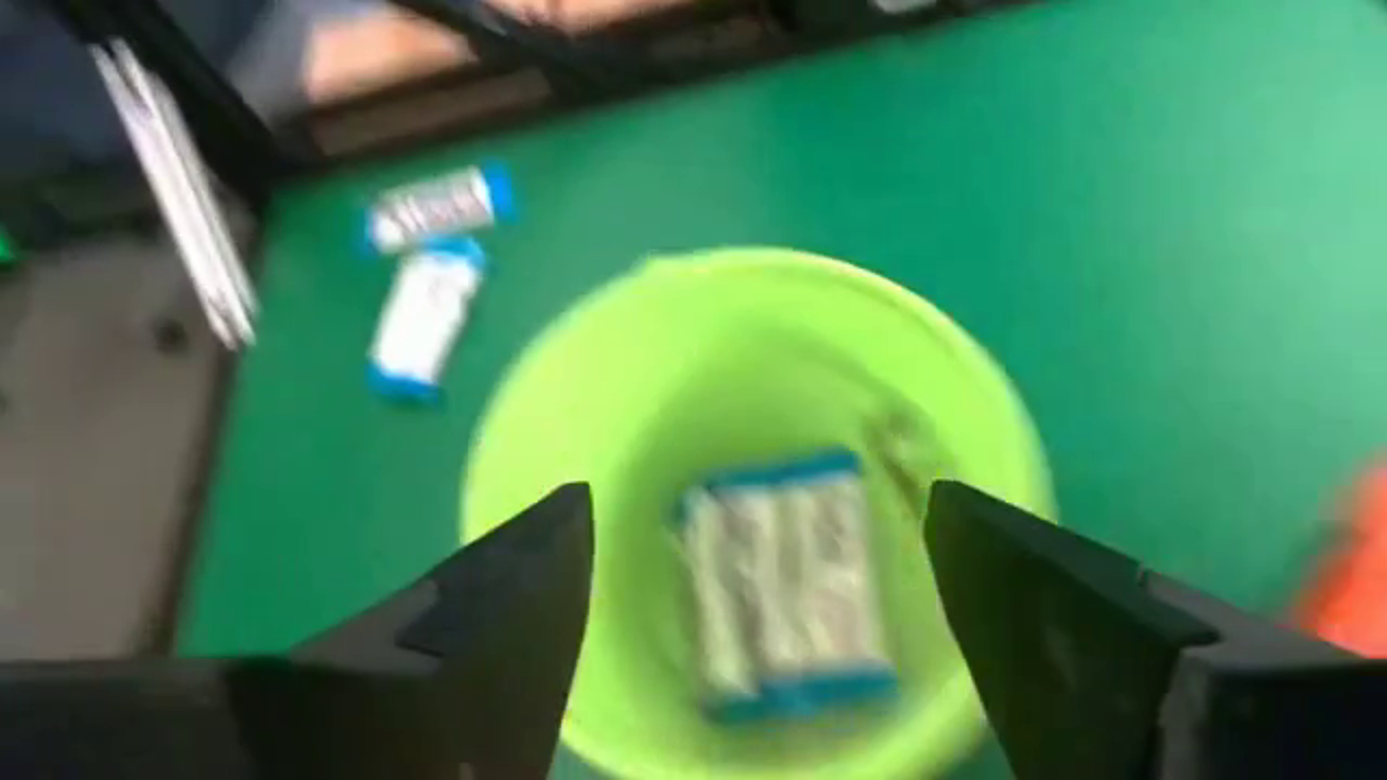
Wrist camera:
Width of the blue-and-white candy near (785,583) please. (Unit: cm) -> 6.5 centimetres
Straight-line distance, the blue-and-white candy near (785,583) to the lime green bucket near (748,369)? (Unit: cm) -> 8.0 centimetres
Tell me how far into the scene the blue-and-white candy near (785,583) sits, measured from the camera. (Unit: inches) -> 10.2 inches
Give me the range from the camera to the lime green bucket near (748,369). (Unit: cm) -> 25.4 centimetres
